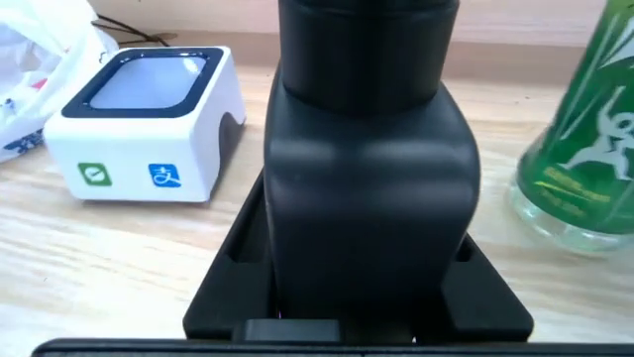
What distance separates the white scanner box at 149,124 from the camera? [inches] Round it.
Close to 7 in.

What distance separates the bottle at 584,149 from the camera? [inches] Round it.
Close to 6 in.

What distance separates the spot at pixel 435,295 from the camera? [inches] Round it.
Close to 3 in.

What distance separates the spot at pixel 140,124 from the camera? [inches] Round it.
Close to 7 in.

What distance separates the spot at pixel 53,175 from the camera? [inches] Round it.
Close to 10 in.

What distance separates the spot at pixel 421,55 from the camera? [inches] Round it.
Close to 2 in.

